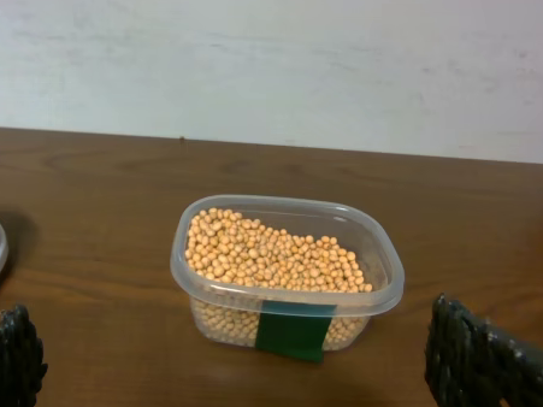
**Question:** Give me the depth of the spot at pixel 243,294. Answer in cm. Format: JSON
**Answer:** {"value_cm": 23.7}

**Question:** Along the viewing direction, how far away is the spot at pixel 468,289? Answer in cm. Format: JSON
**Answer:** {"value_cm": 38.6}

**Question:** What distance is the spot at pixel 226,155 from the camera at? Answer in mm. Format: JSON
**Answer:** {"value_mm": 563}

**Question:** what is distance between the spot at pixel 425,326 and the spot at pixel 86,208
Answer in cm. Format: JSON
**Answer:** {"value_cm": 35.0}

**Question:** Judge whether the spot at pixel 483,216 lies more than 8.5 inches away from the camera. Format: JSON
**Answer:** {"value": true}

